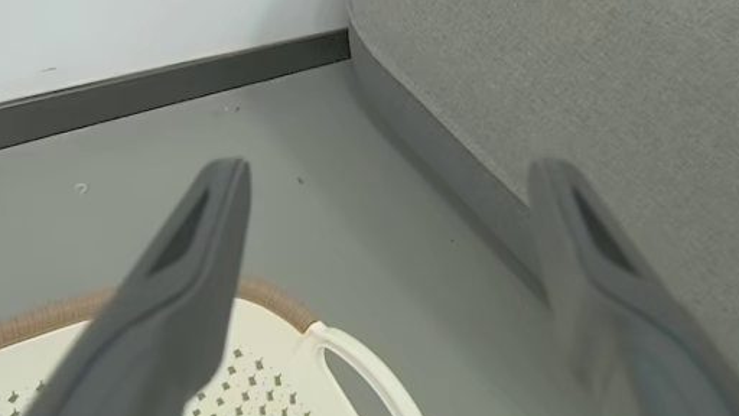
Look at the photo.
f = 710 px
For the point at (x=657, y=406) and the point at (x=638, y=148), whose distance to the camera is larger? point at (x=638, y=148)
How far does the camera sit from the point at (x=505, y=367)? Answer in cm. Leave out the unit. 58.1
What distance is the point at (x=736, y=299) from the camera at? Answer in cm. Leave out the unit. 44.3
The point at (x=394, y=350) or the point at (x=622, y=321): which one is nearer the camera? point at (x=622, y=321)
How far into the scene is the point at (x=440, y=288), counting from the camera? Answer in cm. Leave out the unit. 60.8
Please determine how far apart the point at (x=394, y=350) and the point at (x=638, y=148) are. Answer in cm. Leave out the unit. 23.5
